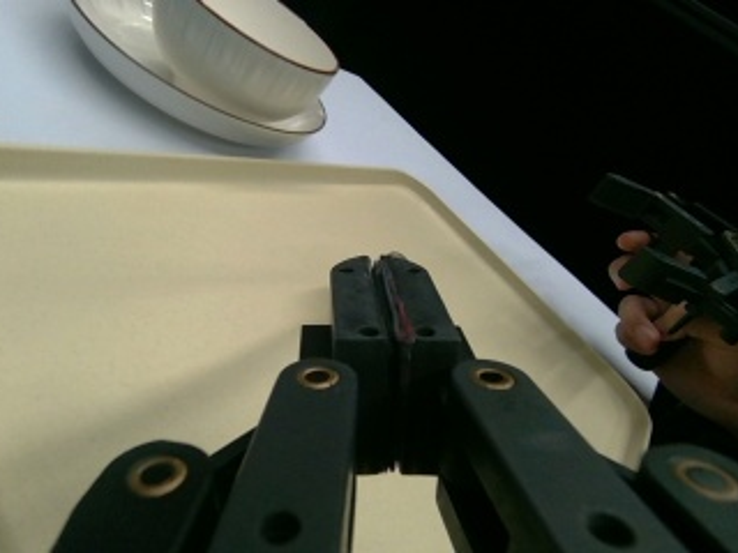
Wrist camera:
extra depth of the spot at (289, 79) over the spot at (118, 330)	11.0 cm
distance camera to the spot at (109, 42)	24.5 cm
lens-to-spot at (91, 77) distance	27.4 cm
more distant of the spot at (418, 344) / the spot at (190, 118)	The spot at (190, 118)
